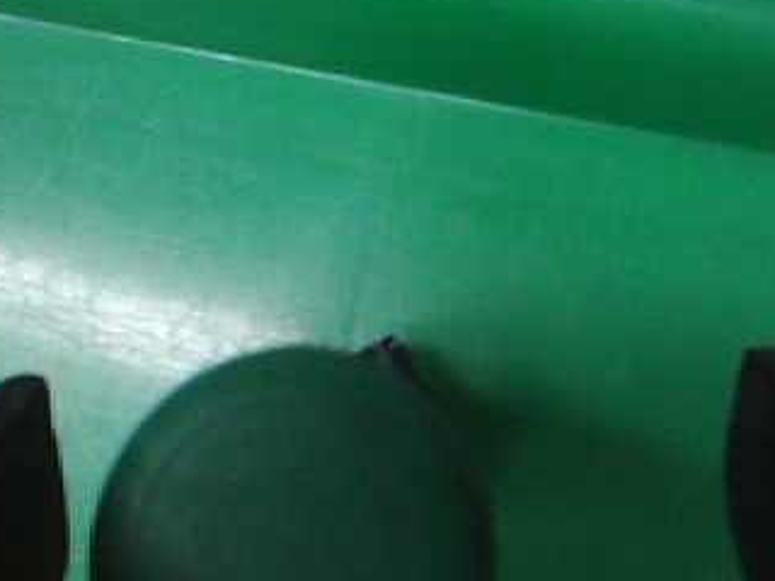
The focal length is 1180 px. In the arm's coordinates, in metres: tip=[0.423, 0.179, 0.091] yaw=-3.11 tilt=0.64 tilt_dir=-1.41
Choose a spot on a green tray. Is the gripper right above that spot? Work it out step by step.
Green tray: at (589, 175)
Where the gripper would land: (408, 454)
Offset right in the picture: about 0.024 m
Offset up in the picture: about 0.041 m
Picture right, in the arm's axes = (cos(yaw), sin(yaw)) = (cos(-3.11), sin(-3.11)) = (-1.000, -0.032)
Picture up, in the arm's axes = (-sin(yaw), cos(yaw)) = (0.032, -1.000)
Move = offset right * picture right + offset up * picture up = 0.024 * (-1.000, -0.032) + 0.041 * (0.032, -1.000) = (-0.023, -0.042) m
New position = tip + move = (0.423, 0.179) + (-0.023, -0.042) = (0.400, 0.137) m
Distance to move = sqrt((-0.023)^2 + (-0.042)^2) = 0.048 m
Lined up (within 0.02 m)? 0.048 >= 0.02, so no
